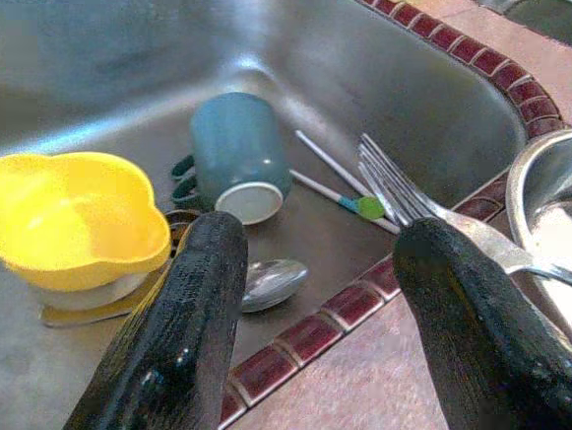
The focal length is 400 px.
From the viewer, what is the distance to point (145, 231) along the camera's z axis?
0.290m

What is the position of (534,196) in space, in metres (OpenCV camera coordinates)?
(0.104, -0.008, 0.163)

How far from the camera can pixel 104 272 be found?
0.262 metres

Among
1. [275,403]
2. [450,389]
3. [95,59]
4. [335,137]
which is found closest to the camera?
[450,389]

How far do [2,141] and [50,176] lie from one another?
0.082 m

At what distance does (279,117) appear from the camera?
0.436m

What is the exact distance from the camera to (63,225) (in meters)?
0.292

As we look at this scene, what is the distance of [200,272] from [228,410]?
0.202 feet

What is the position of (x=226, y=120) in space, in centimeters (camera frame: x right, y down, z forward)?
(-5.0, -7.8, 33.0)

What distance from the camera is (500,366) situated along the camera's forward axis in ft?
0.199

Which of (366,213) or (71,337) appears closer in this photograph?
(71,337)

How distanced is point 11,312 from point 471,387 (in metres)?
0.311

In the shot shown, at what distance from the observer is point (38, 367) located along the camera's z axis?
0.862 feet

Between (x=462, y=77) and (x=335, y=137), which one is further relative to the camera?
(x=335, y=137)

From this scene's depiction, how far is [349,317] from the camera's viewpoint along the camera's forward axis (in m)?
0.139

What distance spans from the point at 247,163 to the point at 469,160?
171mm

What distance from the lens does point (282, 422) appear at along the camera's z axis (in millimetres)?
115

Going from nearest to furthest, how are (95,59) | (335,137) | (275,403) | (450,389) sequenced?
(450,389) < (275,403) < (95,59) < (335,137)

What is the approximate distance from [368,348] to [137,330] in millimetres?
88

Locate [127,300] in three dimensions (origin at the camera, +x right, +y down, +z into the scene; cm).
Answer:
(-11.8, 6.3, 29.6)

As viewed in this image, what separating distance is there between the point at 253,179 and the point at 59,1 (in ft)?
0.645

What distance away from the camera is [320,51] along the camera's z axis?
1.262 ft

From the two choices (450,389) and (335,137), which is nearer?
(450,389)
